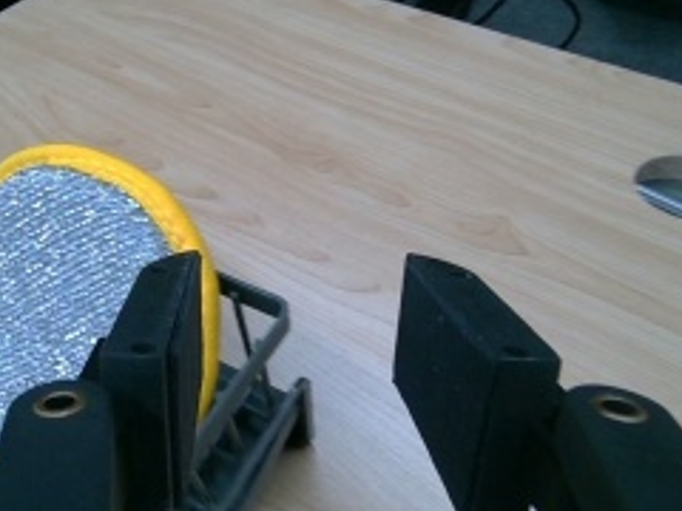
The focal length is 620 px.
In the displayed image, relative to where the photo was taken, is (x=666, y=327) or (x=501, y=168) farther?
(x=501, y=168)

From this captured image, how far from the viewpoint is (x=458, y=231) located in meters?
0.34

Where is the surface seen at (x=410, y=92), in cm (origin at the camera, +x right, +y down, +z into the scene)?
(4.4, -10.7, 42.4)

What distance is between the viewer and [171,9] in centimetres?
51.5

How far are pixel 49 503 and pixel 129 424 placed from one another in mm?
21

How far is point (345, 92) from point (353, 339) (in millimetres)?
199

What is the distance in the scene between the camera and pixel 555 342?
0.967 feet

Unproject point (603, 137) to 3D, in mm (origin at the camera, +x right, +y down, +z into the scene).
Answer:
(150, -68, 386)

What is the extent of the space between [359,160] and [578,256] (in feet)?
0.43

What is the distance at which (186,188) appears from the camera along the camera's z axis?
37.1 cm

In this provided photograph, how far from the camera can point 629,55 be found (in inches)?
60.58

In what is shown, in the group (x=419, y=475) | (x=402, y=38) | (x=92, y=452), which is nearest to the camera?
(x=92, y=452)

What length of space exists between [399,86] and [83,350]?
311 mm

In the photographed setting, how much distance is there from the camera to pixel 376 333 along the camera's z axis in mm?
299

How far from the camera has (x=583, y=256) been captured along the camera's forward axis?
0.33 metres

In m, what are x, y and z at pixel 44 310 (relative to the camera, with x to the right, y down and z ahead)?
(-0.094, 0.017, 0.183)

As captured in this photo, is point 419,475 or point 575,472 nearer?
point 575,472

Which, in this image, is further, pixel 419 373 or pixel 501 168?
pixel 501 168

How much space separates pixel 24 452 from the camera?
0.190ft

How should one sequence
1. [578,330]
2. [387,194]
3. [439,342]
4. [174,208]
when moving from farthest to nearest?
[387,194] > [578,330] > [174,208] > [439,342]

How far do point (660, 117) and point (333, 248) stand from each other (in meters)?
0.21

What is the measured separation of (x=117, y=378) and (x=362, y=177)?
30.8 centimetres

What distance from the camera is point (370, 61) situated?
1.479 ft
